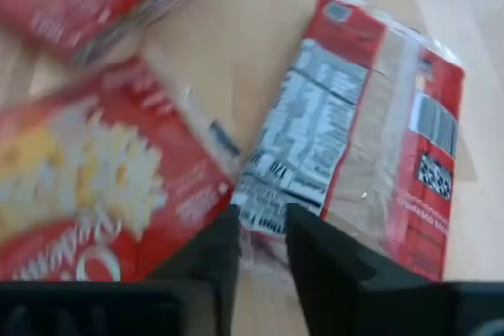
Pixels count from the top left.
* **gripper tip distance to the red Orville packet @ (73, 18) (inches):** 5
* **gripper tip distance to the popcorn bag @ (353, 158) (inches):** 2
